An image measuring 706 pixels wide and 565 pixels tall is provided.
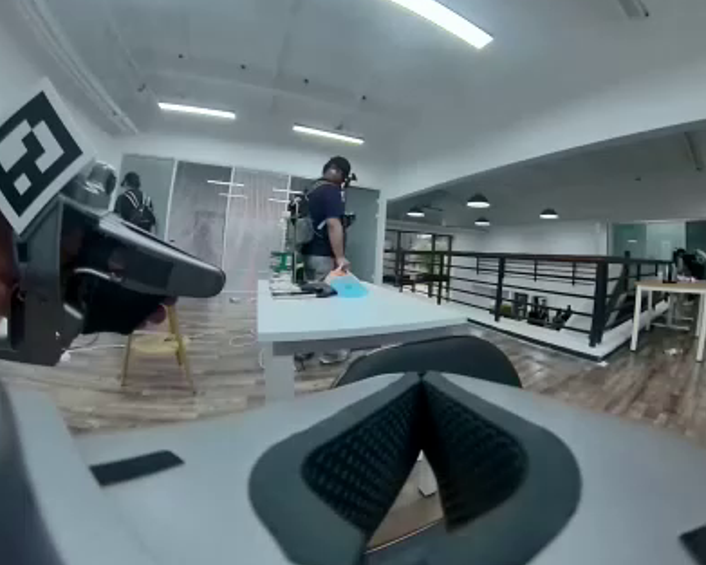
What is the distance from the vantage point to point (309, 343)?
74.4cm

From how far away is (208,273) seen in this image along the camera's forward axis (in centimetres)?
22.2

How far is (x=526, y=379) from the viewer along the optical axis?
1.893 metres

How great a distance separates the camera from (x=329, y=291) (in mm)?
1219
